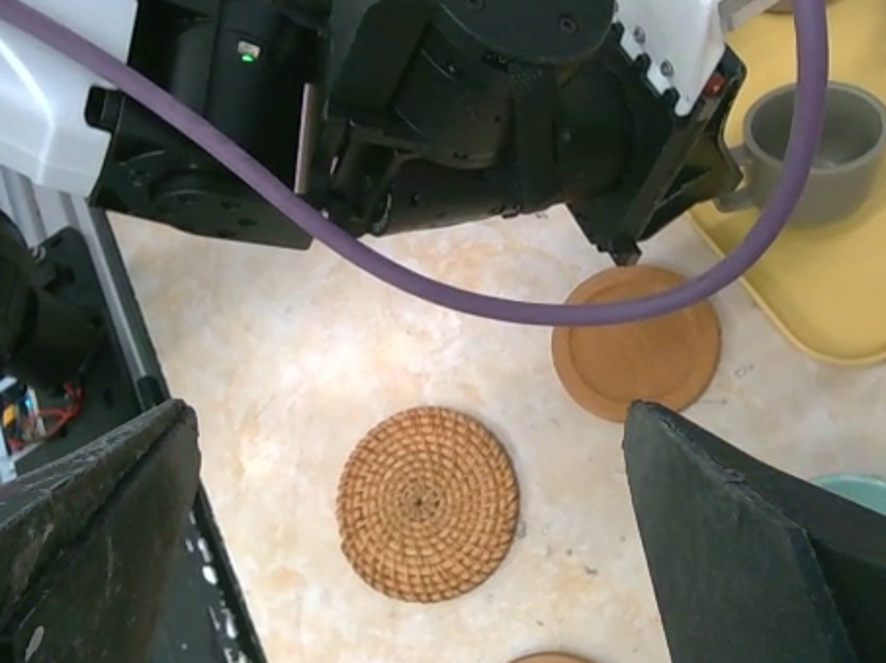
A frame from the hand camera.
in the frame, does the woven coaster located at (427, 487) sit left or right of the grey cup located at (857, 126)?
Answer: left
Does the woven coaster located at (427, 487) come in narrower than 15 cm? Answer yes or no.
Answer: yes
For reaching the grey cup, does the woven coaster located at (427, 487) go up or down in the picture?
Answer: up
